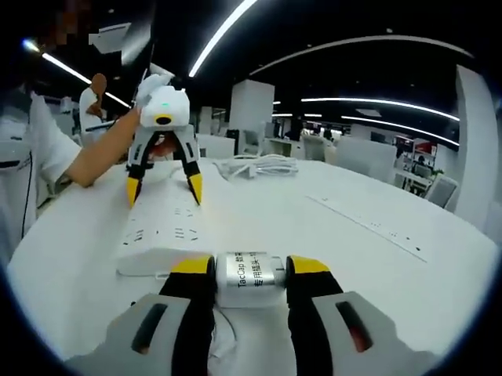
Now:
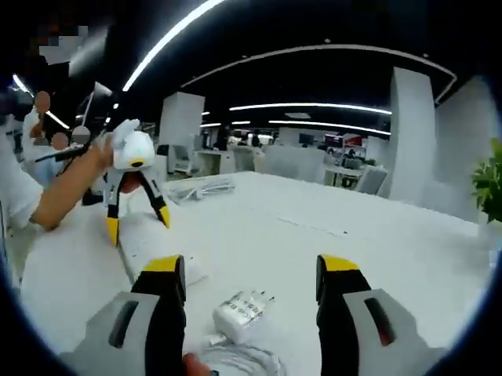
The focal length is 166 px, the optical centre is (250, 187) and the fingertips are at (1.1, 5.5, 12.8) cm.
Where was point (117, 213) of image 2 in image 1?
[141, 175]
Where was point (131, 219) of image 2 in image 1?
[159, 185]
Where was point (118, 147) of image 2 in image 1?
[143, 102]
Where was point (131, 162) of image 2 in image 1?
[155, 117]
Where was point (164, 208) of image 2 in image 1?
[196, 176]
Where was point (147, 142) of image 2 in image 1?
[180, 99]
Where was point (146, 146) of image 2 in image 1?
[177, 103]
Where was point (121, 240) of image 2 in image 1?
[136, 203]
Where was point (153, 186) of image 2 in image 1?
[187, 149]
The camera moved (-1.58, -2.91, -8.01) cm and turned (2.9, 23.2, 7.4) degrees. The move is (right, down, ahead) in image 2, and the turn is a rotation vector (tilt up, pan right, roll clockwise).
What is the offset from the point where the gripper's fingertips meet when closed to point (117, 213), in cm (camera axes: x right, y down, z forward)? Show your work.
Same point in image 1: (141, 175)
Lens distortion: too large to triangulate
Estimated depth ≈ 21.1 cm
Right of the camera ≈ -22.5 cm
Down from the camera ≈ 4.4 cm
From the fingertips = (right, down, depth) - fingertips = (-22.5, 4.4, 21.1) - (1.1, 5.5, 12.8) = (-23.6, -1.1, 8.3) cm
Would the fingertips close on that exact spot? no
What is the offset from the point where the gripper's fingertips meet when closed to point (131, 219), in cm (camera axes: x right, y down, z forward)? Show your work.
Same point in image 1: (159, 185)
Lens distortion: too large to triangulate
Estimated depth ≈ 24.3 cm
Right of the camera ≈ -21.8 cm
Down from the camera ≈ 5.9 cm
From the fingertips = (right, down, depth) - fingertips = (-21.8, 5.9, 24.3) - (1.1, 5.5, 12.8) = (-22.9, 0.4, 11.5) cm
Would the fingertips close on that exact spot? no
